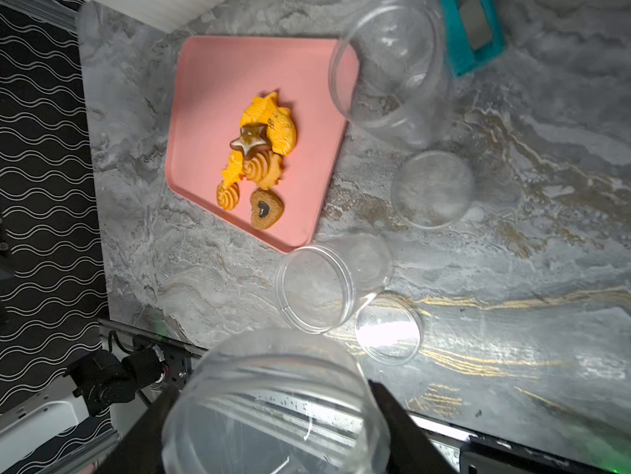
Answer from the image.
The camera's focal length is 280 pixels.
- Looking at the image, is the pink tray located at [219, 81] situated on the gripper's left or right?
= left
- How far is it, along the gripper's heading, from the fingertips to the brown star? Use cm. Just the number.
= 27.7
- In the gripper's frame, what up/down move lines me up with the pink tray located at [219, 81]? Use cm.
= 10.1 up
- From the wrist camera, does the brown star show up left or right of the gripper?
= left
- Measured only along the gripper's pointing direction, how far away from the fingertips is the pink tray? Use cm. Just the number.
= 38.8
